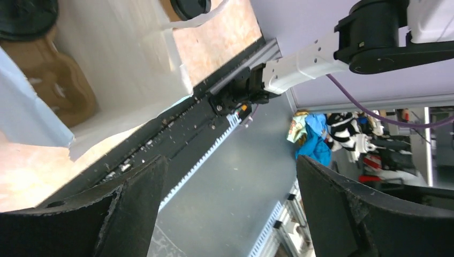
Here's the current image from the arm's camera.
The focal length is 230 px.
Moving forward 20 centimetres along where it's aimed, does the hand stay short of the black lid at column 188, row 13? Answer: Yep.
Quick one: lateral offset from the jaws to the black lid at column 188, row 13? Round it. Don't use digits. Answer: Left: eight centimetres.
